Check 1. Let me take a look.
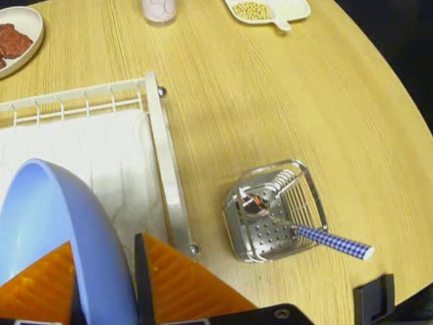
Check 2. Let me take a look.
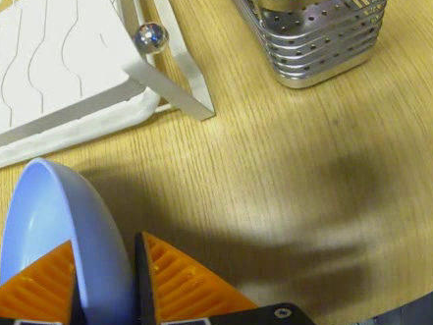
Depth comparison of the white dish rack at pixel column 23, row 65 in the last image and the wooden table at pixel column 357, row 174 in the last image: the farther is the white dish rack.
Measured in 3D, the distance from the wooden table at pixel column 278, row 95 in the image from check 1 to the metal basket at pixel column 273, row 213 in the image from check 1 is 187 millimetres.
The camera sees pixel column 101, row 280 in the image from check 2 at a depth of 100 millimetres.
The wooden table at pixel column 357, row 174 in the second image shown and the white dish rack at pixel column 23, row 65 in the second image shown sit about 313 millimetres from each other.
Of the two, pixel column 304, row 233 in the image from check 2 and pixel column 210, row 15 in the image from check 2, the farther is pixel column 210, row 15 in the image from check 2.
